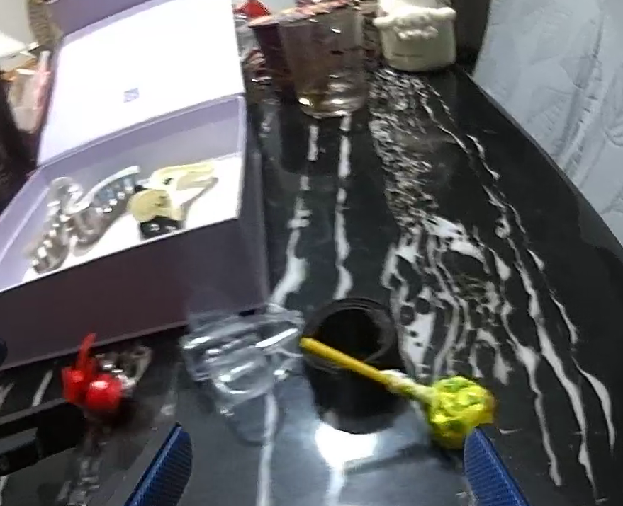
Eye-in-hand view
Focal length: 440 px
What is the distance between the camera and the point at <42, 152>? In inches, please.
About 15.2 in.
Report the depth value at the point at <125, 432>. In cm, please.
About 18.8 cm.
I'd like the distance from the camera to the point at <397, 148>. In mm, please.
About 365 mm.
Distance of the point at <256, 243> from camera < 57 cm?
Yes.
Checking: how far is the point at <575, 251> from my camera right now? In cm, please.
About 22.8 cm.
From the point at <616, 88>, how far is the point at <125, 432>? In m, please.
About 0.491 m.
